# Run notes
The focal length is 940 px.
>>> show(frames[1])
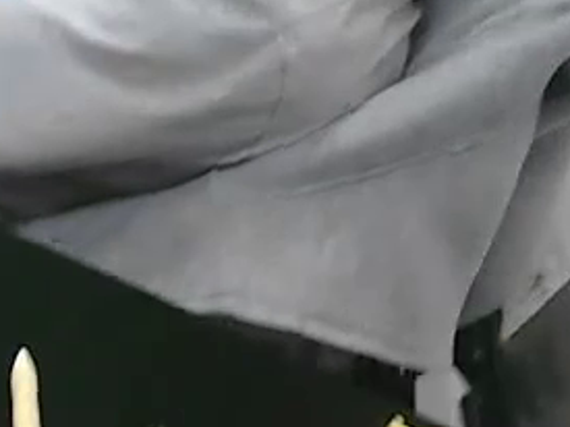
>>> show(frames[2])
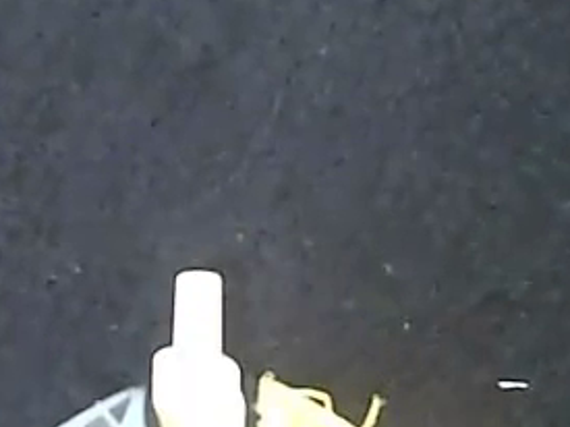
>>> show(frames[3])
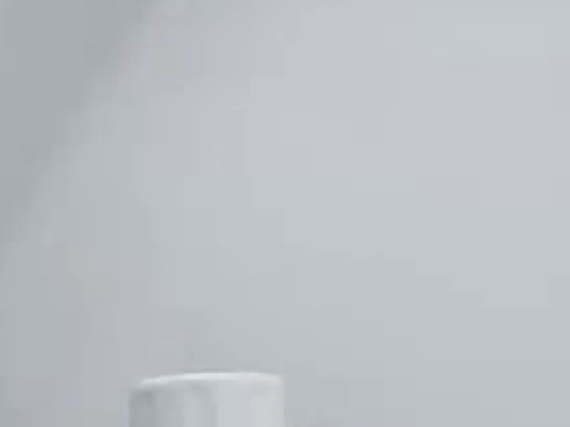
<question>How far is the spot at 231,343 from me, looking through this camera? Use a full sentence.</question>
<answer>The image puts the spot at 231,343 at a depth of 40.4 inches.</answer>
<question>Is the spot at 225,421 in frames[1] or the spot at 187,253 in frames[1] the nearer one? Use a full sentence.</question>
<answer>Of the two, the spot at 225,421 in frames[1] and the spot at 187,253 in frames[1], the one nearest the camera is the spot at 225,421 in frames[1].</answer>
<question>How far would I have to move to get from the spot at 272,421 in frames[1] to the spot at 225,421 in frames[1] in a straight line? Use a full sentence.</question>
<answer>Taking depth into account, the spot at 272,421 in frames[1] and the spot at 225,421 in frames[1] are 1.0 inches apart.</answer>
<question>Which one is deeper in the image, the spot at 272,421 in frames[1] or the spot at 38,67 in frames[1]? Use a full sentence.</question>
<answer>Checking the spot at 38,67 in frames[1] against the spot at 272,421 in frames[1], the farther from the camera turns out to be the spot at 38,67 in frames[1].</answer>
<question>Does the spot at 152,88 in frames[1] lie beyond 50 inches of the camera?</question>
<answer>No</answer>
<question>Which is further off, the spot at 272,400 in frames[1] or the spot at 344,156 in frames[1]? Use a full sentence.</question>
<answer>Of the pair the spot at 272,400 in frames[1] and the spot at 344,156 in frames[1], the one farther out is the spot at 344,156 in frames[1].</answer>
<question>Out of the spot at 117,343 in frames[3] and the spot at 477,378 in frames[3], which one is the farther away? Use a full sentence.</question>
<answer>Of the spot at 117,343 in frames[3] and the spot at 477,378 in frames[3], the more remote from the camera is the spot at 117,343 in frames[3].</answer>
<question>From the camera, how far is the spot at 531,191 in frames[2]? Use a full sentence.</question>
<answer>In camera coordinates, the spot at 531,191 in frames[2] has a depth of 5.4 inches.</answer>
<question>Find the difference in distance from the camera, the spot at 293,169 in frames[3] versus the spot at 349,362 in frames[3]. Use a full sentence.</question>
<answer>The distance from the camera to the spot at 293,169 in frames[3] exceeds that to the spot at 349,362 in frames[3] by 7.5 inches.</answer>
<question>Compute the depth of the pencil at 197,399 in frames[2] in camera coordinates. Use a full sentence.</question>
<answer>The range from the camera to the pencil at 197,399 in frames[2] is 4.6 inches.</answer>
